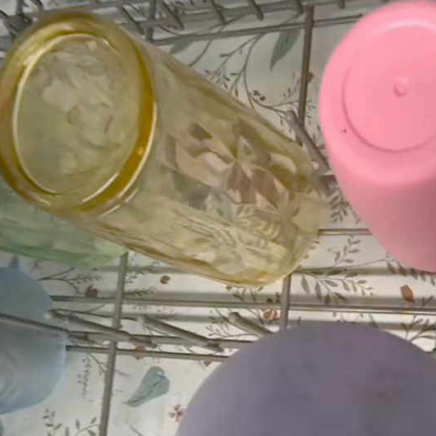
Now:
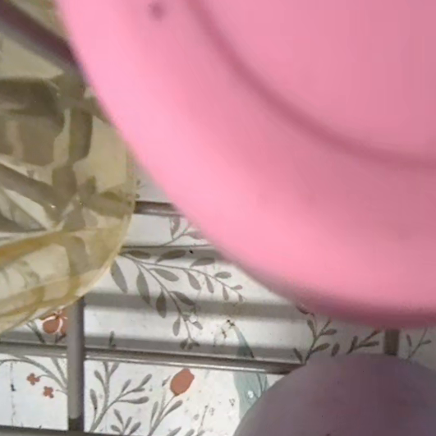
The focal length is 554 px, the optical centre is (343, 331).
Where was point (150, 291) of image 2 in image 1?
[322, 292]
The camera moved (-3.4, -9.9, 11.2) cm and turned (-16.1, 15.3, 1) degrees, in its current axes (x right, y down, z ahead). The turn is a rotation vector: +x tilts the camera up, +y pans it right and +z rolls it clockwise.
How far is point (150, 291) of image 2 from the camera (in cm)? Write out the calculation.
In image 1: (322, 292)
Lens distortion: small
Without the rotation = (322, 292) rotated by (16.1, -15.3, -1) degrees = (159, 123)
Disparity in y = 123 - 291 = -168 px
Pixels from centre = 123 - 331 = -208 px
Depth = (focal length * move down - pixels from centre * move ahead) / disparity = (554 * (-9.9) - (-208) * 11.2) / (-168) = (-5484.6 - (-2329.6)) / (-168) = -3155 / (-168) = 18.8 cm
